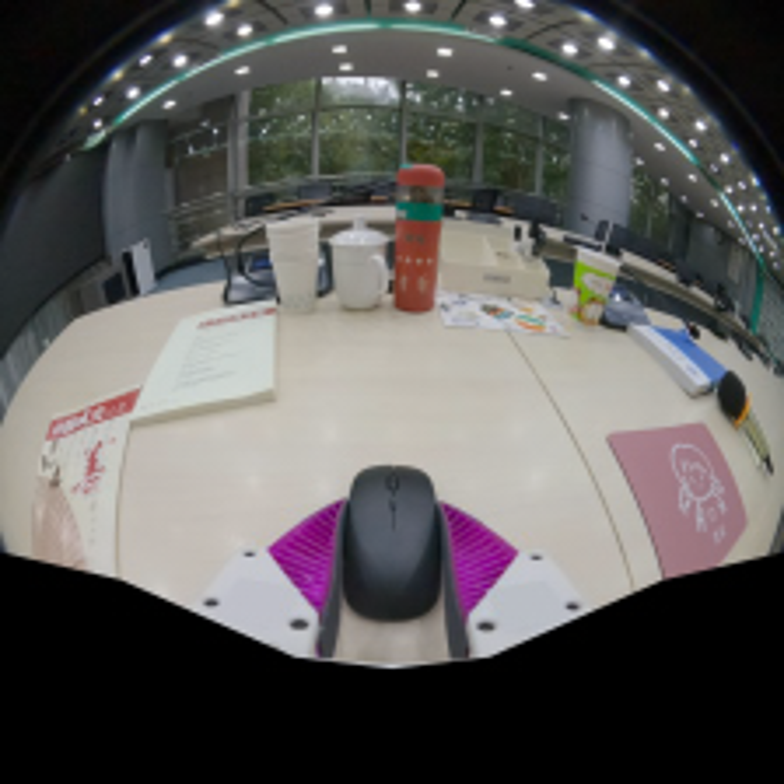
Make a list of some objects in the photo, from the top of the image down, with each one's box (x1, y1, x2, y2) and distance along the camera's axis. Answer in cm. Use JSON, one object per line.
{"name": "red bottle", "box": [396, 164, 444, 312], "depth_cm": 34.1}
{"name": "white lidded mug", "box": [329, 217, 388, 308], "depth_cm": 38.3}
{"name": "beige storage box", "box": [441, 224, 550, 301], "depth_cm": 53.6}
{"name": "white paper cup", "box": [273, 256, 318, 315], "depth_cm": 41.0}
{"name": "white paper booklet", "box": [438, 290, 567, 336], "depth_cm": 46.8}
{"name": "white paper booklet", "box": [133, 304, 276, 424], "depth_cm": 33.3}

